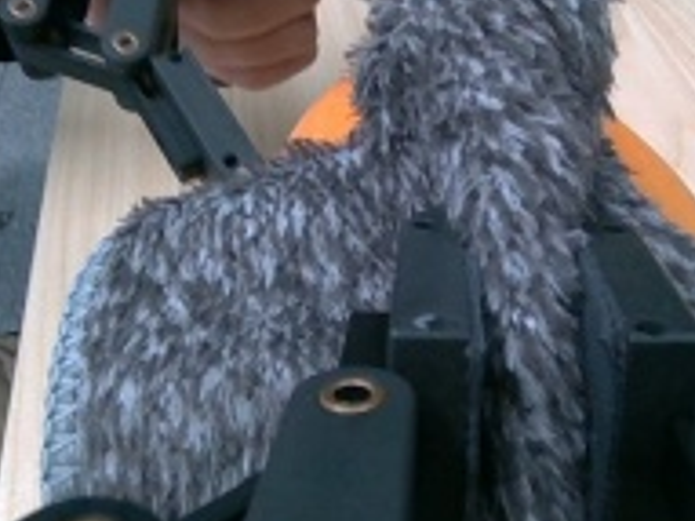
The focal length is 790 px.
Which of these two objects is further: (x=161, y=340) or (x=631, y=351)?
(x=161, y=340)

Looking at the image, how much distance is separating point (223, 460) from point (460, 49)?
5.6 cm

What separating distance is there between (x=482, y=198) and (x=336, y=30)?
0.304 metres

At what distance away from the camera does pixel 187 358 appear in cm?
9.3

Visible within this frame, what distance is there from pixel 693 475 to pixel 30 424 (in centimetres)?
22.5

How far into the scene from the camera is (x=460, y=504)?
0.075m

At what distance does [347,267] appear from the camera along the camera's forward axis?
0.095m

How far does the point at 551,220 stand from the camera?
0.290 ft

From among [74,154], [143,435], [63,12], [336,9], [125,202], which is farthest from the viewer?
[336,9]

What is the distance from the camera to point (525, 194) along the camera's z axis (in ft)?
0.292

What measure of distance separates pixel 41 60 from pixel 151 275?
107 millimetres

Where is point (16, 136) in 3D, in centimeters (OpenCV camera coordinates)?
(-62.1, -23.7, 155.6)

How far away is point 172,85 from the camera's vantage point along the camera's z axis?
17.1cm

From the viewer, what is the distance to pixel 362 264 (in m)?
0.094

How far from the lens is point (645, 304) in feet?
0.243

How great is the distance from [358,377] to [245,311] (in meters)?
0.028

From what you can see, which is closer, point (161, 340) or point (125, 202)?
point (161, 340)

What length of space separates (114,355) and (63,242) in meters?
0.226

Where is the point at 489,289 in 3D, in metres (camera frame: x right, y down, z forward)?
(0.016, 0.003, 0.086)

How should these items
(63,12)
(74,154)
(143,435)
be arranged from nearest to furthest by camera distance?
(143,435), (63,12), (74,154)

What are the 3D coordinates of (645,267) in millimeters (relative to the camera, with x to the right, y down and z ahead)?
(32, 1, 81)

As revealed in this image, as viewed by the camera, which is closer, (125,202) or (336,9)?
(125,202)

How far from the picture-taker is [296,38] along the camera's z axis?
24.3cm
